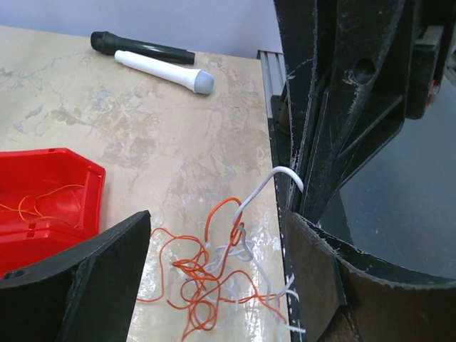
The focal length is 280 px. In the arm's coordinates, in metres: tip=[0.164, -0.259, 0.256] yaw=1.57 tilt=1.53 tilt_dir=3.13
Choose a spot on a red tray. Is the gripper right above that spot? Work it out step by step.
Red tray: at (32, 174)
Spot straight below the gripper: (202, 320)
Gap right in the image ≈ -0.246 m
Gap up in the image ≈ 0.169 m
Image right, in the arm's axes = (cos(yaw), sin(yaw)) = (cos(1.57), sin(1.57)) = (0.001, 1.000)
Image up, in the arm's axes = (-sin(yaw), cos(yaw)) = (-1.000, 0.001)
Move = gap right × image right + gap up × image up = -0.246 × (0.001, 1.000) + 0.169 × (-1.000, 0.001) = (-0.169, -0.246) m
Target = tip + move = (0.164, -0.259) + (-0.169, -0.246) = (-0.005, -0.505) m
Length of the move = √((-0.169)² + (-0.246)²) = 0.298 m
Lined up (within 0.02 m)? 0.298 ≥ 0.02, so no
